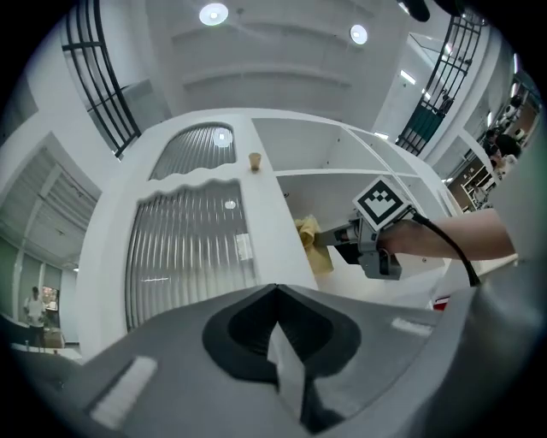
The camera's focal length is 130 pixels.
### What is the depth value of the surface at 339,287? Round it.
36 cm.

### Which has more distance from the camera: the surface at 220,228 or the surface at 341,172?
The surface at 341,172.

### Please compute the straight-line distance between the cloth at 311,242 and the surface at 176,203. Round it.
27 cm.

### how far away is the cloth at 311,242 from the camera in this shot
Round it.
28 cm.

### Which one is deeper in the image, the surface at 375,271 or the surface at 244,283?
The surface at 375,271.

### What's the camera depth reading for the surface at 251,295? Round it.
8 cm.

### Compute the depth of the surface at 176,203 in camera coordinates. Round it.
17 cm.

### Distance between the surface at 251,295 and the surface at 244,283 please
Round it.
5 cm.

